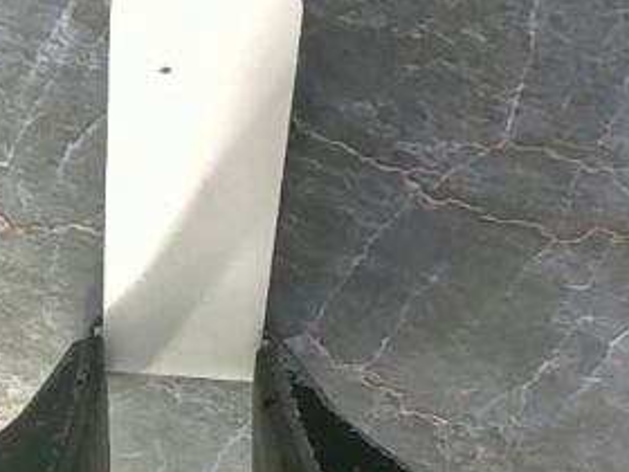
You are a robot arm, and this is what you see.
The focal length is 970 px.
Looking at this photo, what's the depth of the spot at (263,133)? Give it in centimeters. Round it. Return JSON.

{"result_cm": 13}

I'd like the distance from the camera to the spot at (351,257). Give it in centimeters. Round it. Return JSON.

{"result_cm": 14}

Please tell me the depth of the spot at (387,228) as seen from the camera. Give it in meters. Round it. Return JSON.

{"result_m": 0.14}

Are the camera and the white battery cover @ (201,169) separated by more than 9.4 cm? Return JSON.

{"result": true}

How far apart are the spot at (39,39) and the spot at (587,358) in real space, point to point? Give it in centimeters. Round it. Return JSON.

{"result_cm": 10}

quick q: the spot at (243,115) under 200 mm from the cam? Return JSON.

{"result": true}

